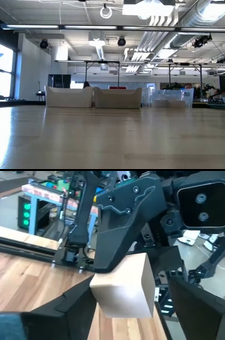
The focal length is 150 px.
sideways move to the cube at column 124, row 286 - 0.4in to the left
